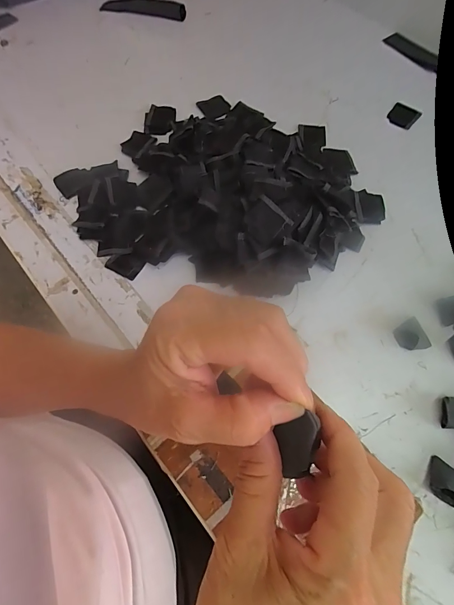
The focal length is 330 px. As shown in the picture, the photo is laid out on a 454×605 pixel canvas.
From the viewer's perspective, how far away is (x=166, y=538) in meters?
0.33

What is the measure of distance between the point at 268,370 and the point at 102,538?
8.88 inches

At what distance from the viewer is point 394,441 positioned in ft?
1.22

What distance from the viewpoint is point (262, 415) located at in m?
0.14

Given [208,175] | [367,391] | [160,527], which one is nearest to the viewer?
[160,527]

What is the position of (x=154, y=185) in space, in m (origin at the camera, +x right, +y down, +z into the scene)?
(-0.110, -0.179, 0.497)

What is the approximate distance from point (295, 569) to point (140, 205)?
18.68 inches

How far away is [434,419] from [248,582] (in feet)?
1.15

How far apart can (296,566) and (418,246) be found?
0.48 meters

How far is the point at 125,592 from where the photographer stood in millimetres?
254

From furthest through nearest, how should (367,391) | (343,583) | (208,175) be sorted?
(208,175) → (367,391) → (343,583)

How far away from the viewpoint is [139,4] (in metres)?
0.72

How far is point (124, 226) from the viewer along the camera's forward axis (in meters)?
0.48

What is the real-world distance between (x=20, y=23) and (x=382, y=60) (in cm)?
79.2

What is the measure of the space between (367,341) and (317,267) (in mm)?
120

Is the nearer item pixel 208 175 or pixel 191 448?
pixel 191 448

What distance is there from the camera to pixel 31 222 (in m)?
0.49

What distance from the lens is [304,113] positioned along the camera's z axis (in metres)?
0.58

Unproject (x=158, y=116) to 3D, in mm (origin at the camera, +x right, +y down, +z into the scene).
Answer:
(-122, -331, 578)

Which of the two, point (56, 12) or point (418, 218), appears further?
point (56, 12)

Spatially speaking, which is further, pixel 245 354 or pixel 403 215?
pixel 403 215

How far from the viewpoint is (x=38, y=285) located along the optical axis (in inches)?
17.76

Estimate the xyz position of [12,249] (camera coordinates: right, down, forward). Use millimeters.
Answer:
(-311, -77, 473)
